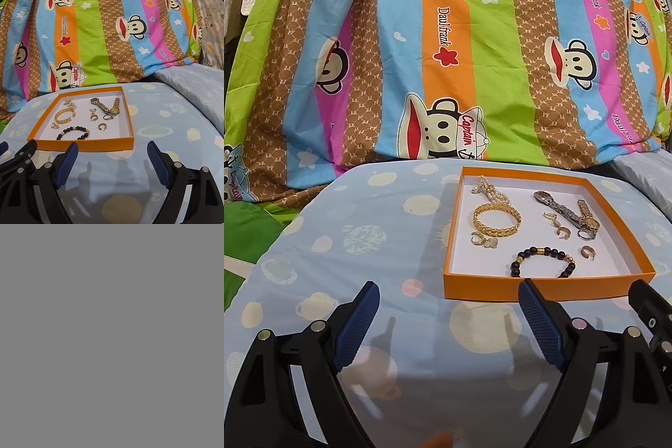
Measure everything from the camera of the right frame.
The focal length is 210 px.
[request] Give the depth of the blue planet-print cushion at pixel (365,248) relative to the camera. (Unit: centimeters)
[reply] 21.7 centimeters.
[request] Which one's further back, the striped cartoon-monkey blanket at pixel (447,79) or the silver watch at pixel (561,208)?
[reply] The striped cartoon-monkey blanket.
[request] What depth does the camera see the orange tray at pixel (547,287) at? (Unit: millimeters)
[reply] 142 millimeters.
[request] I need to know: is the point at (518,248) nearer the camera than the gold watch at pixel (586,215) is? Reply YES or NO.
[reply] YES.
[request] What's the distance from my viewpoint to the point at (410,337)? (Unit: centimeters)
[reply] 14.0 centimeters.
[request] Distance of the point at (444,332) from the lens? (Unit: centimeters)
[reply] 14.3 centimeters.
